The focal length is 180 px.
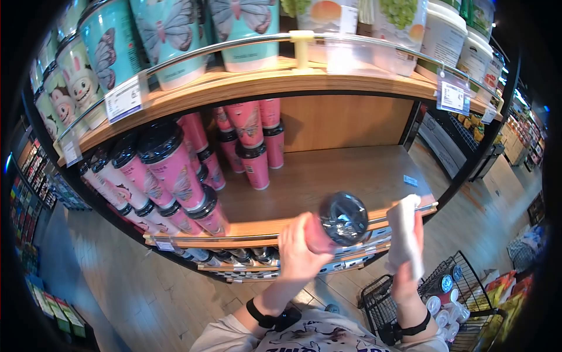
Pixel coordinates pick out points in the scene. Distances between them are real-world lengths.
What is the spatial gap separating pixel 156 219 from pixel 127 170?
0.221 m

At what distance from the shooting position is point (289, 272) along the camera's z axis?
0.949 ft

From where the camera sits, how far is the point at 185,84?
166 millimetres

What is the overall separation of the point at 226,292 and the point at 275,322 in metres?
1.332

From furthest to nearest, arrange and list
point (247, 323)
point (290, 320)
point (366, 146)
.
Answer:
point (366, 146), point (290, 320), point (247, 323)

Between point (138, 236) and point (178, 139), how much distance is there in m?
0.501

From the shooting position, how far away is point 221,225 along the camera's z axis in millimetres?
455

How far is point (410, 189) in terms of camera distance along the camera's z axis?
557mm

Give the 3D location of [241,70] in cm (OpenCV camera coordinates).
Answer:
(-4.3, -11.3, 16.1)

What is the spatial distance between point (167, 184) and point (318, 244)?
0.289 metres

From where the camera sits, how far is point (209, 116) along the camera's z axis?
1.861 feet

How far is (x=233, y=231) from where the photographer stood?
0.504 meters

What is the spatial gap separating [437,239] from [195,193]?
272.3 cm

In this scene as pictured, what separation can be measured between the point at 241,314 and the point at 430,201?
0.706 meters

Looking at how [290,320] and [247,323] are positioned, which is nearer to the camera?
[247,323]

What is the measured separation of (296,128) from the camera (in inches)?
24.59

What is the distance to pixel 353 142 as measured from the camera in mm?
687

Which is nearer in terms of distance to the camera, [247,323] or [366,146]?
[247,323]

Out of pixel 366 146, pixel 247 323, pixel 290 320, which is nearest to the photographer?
pixel 247 323

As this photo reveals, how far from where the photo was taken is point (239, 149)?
1.565 feet

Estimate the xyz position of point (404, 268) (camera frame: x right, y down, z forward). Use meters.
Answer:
(0.164, 0.121, 0.179)

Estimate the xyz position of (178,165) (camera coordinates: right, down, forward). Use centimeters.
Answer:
(-17.0, -2.2, 25.9)
